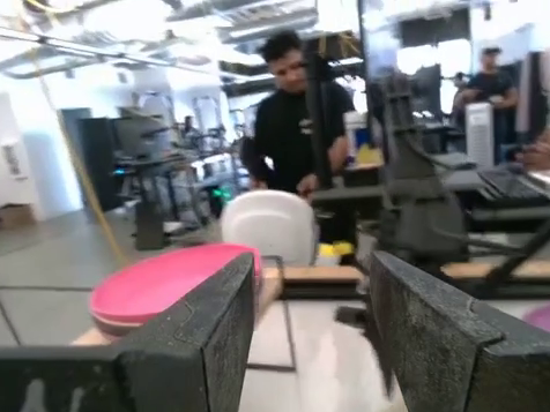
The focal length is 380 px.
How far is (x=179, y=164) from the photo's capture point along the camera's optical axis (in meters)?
4.196

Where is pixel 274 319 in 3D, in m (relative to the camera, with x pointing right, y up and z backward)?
(-0.001, -0.214, -0.703)

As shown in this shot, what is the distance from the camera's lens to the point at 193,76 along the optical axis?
16.944 feet

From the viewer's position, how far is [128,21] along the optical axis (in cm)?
437.6

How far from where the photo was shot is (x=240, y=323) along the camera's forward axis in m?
0.084

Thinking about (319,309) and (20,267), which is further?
(20,267)

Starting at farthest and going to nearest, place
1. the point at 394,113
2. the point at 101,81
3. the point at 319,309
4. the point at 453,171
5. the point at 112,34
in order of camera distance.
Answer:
1. the point at 101,81
2. the point at 112,34
3. the point at 453,171
4. the point at 319,309
5. the point at 394,113

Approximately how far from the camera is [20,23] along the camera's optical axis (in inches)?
154.04

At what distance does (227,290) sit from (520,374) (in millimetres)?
54

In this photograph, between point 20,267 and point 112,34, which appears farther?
point 112,34

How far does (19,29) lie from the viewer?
391.4cm

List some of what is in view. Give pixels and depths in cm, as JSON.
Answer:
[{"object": "magenta plate", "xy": [176, 286], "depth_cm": 46.7}, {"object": "table", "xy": [306, 314], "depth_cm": 70.3}]

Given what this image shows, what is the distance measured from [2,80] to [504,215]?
245.41 inches

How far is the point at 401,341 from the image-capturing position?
0.084 m

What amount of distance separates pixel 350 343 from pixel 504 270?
314mm

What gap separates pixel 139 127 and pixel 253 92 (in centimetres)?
173.7

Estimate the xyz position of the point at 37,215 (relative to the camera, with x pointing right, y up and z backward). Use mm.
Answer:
(-3409, -133, -5377)

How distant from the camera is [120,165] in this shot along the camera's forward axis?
399.3 cm
